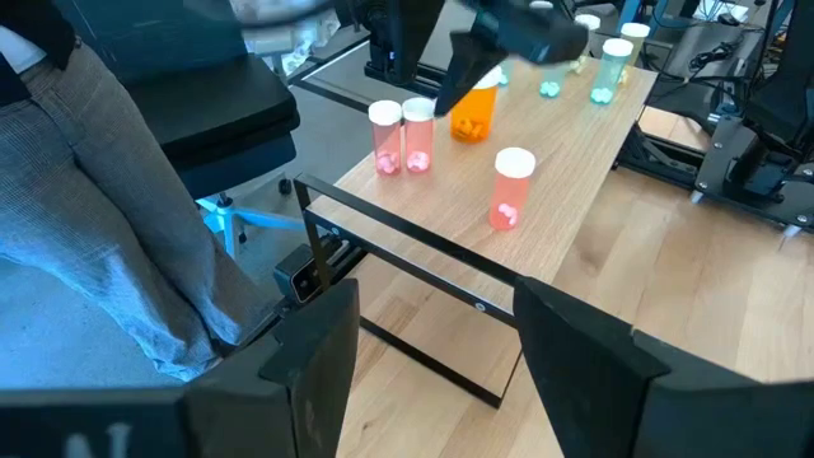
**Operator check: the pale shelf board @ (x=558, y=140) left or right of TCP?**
right

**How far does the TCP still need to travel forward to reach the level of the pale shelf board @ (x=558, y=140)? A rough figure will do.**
31cm

